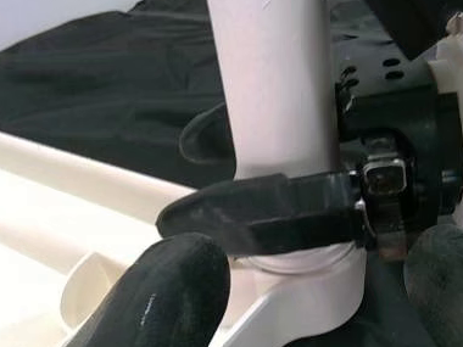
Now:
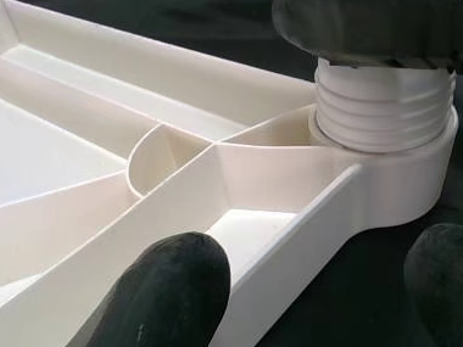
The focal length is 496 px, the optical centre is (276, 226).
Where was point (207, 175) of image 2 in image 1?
hidden
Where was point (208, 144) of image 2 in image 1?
hidden
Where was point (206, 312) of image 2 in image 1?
on the gripper
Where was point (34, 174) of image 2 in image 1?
out of view
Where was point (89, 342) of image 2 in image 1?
on the gripper
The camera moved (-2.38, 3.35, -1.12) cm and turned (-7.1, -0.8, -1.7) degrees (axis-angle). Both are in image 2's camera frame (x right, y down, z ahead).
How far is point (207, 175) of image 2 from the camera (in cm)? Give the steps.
Match in image 1: hidden, so can't triangulate
Depth by eye ≈ 18.7 cm
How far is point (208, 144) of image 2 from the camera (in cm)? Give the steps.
Match in image 1: hidden, so can't triangulate
Depth by eye ≈ 19.2 cm
